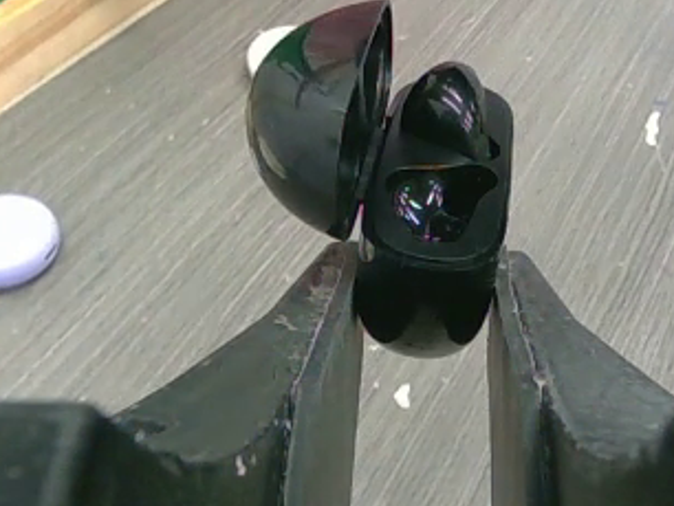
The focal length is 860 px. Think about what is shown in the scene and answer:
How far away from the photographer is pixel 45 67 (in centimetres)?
50.2

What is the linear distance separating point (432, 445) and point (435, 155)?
24.8 cm

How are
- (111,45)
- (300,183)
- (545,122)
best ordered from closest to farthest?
(300,183) → (545,122) → (111,45)

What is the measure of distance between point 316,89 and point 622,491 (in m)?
0.079

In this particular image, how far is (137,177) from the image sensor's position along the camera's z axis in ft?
1.495

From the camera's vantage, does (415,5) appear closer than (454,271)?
No

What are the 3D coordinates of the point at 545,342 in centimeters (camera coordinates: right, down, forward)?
(2.4, 1.0, 9.9)

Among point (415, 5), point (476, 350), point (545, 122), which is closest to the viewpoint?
point (476, 350)

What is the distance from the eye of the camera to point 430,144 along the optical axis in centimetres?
12.7

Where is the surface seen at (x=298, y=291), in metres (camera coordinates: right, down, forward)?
(-0.005, 0.005, 0.122)

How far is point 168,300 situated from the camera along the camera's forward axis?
404 millimetres

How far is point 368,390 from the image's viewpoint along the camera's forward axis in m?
0.372

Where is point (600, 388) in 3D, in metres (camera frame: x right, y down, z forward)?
(0.026, 0.013, 0.085)

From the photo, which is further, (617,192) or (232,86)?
(232,86)

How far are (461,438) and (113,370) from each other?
0.148 metres

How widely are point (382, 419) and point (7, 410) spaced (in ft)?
1.092

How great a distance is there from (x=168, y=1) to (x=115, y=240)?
0.211 meters

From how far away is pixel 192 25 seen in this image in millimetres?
547

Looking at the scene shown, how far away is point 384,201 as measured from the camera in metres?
0.119

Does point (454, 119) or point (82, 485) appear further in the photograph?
point (454, 119)

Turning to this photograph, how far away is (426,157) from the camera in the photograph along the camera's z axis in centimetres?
12.4

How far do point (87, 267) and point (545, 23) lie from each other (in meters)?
0.332

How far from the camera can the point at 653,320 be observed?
1.292 feet
